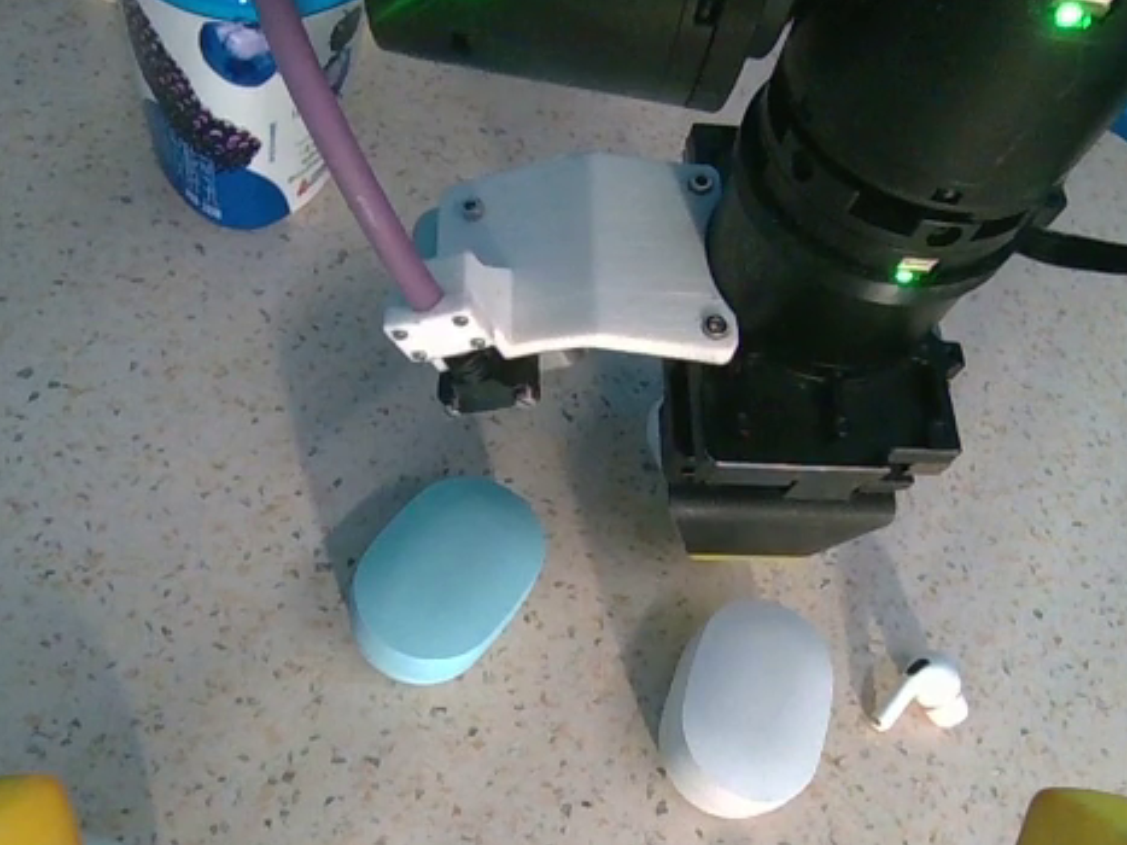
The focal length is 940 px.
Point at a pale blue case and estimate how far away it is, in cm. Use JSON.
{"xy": [450, 578], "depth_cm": 24.2}
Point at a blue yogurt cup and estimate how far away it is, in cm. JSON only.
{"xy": [230, 61], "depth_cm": 25.7}
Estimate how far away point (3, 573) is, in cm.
24.1
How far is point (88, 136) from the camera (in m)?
0.327
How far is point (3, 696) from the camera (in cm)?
22.6
